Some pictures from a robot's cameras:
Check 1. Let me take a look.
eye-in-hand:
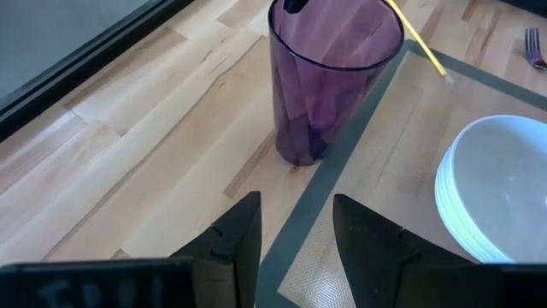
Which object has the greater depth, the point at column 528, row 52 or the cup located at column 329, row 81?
The point at column 528, row 52 is the farther one.
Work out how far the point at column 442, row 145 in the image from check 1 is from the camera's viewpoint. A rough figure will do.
It's 33 centimeters away.
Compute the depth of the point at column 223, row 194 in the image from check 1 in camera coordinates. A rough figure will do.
About 28 centimeters from the camera.
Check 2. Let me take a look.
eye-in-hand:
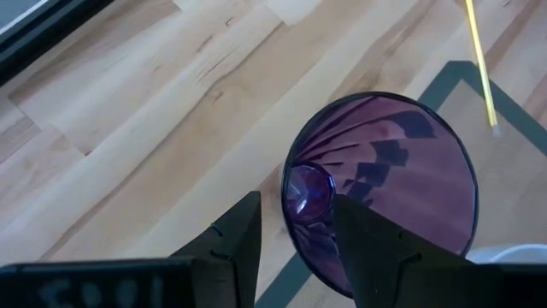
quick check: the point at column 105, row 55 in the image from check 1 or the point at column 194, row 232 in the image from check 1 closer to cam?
I'd say the point at column 194, row 232 in the image from check 1.
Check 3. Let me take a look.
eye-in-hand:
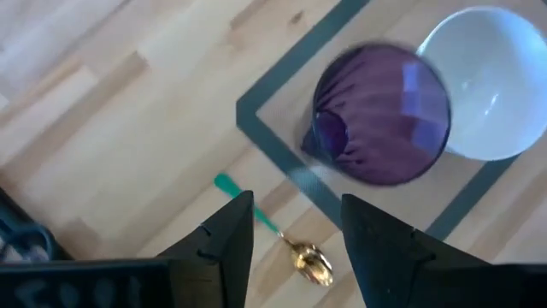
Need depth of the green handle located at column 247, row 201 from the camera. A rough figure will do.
9 centimeters or so.
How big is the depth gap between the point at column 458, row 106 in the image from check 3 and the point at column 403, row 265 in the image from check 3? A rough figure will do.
27 centimeters.
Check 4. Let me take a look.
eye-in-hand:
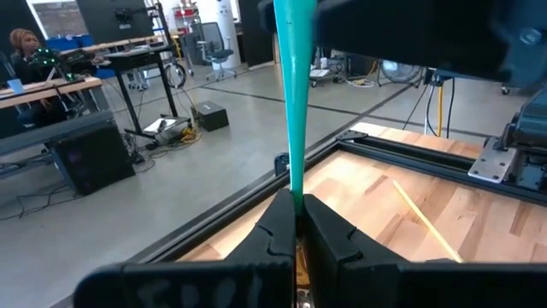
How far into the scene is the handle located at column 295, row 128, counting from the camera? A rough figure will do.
Roughly 9 centimeters from the viewpoint.
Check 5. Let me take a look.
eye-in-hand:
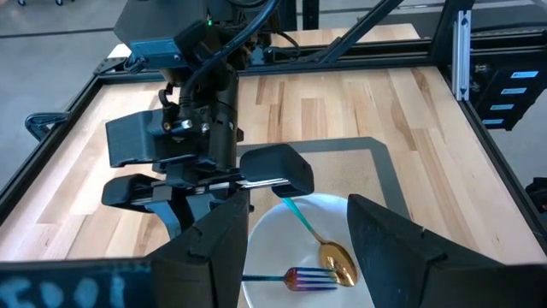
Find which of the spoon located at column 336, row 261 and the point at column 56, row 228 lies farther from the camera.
I'd go with the point at column 56, row 228.
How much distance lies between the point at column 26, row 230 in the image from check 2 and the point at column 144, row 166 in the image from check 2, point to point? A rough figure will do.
About 11 centimeters apart.
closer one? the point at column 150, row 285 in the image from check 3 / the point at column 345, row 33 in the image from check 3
The nearer one is the point at column 150, row 285 in the image from check 3.
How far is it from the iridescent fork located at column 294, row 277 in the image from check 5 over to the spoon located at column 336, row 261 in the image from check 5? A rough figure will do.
I'd say 5 centimeters.
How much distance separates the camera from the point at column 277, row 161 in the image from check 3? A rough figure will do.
32 centimeters from the camera.
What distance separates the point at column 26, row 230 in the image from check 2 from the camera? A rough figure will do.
I'd say 23 centimeters.
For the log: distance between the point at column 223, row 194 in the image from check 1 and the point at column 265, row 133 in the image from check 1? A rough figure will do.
Somewhere around 9 centimeters.
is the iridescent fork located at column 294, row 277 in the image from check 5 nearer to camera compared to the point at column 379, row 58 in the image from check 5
yep
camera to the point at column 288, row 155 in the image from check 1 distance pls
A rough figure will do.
The point at column 288, row 155 in the image from check 1 sits about 29 centimeters away.
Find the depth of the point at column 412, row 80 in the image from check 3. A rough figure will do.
Roughly 19 centimeters from the viewpoint.
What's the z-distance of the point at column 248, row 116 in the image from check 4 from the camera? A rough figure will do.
Maybe 359 centimeters.
